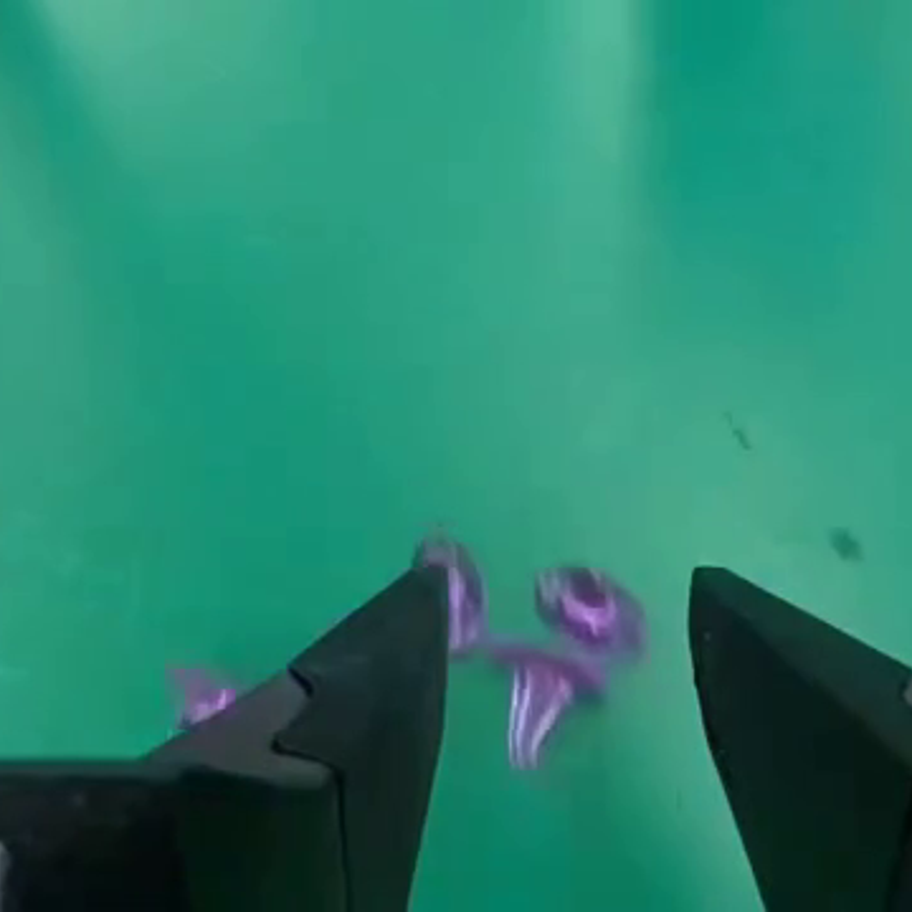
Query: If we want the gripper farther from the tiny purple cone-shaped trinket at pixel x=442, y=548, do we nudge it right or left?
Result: Right.
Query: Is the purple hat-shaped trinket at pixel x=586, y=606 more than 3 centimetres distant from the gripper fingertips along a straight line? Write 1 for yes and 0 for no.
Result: 1
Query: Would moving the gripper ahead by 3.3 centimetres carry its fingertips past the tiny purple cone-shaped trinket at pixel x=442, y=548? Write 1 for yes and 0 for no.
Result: 0
